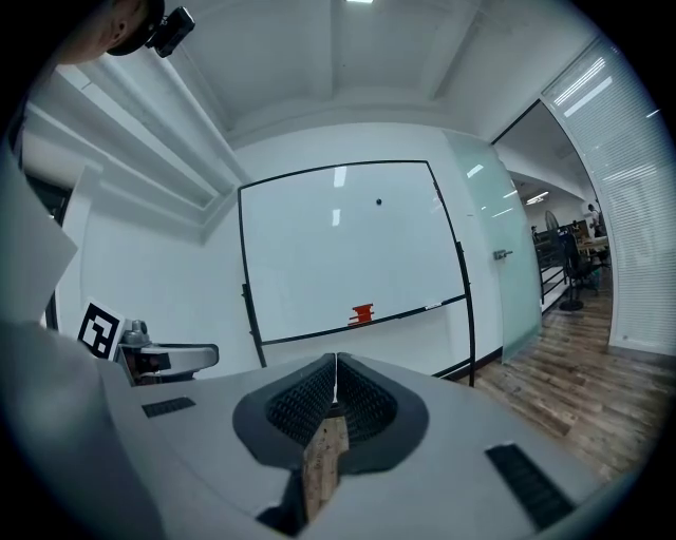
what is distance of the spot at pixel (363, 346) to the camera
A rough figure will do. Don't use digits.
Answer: one thousand seventy-two millimetres
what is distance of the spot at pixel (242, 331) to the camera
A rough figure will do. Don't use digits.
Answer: one thousand fifty-eight millimetres
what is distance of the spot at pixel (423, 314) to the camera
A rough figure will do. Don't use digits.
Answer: one thousand ninety-four millimetres
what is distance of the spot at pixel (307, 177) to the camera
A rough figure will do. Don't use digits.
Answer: eight hundred eleven millimetres
